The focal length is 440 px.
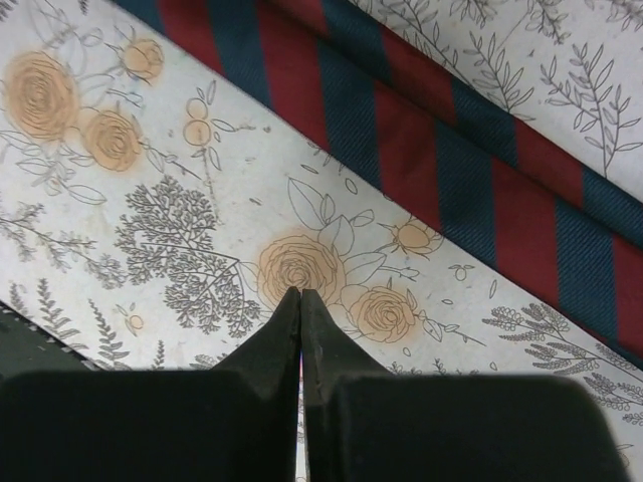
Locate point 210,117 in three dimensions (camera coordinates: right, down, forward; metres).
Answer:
(-0.048, -0.053, 0.186)

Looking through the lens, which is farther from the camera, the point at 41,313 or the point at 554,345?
the point at 41,313

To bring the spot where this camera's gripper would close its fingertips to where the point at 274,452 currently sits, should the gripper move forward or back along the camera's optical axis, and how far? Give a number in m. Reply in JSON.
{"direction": "back", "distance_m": 0.095}

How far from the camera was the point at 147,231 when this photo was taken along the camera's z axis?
20.4cm

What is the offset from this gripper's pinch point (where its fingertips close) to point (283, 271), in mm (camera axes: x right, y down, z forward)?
(-11, -6, 49)

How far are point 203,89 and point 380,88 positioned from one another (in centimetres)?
7.5

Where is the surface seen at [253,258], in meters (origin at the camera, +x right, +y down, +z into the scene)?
(-0.031, 0.008, 0.199)

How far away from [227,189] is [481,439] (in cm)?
17.5

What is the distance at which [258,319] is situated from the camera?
206mm

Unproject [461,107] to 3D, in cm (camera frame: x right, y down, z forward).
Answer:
(5.2, -5.0, 16.5)

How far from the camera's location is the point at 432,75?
16.4cm

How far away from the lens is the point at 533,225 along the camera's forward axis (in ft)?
0.55

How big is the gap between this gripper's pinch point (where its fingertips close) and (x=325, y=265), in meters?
0.05

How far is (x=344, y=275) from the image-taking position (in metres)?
0.19

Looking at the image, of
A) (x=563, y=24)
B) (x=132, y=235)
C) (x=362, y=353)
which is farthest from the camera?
(x=132, y=235)

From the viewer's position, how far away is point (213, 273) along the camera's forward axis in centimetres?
20.4

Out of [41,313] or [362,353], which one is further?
[41,313]

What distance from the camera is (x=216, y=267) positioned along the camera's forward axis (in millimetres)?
203

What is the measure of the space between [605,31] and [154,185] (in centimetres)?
18.8

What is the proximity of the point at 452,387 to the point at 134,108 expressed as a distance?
19.7 cm

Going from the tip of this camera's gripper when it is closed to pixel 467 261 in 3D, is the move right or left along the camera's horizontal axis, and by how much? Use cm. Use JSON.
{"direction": "right", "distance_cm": 6.7}

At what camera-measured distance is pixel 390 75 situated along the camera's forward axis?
0.17 m

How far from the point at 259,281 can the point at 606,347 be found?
0.15 meters

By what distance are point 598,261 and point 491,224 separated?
1.62 inches

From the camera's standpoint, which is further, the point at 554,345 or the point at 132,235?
the point at 132,235

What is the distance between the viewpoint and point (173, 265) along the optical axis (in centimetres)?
20.6

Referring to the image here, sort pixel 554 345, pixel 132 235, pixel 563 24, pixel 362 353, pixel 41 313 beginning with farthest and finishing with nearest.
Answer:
1. pixel 41 313
2. pixel 132 235
3. pixel 554 345
4. pixel 563 24
5. pixel 362 353
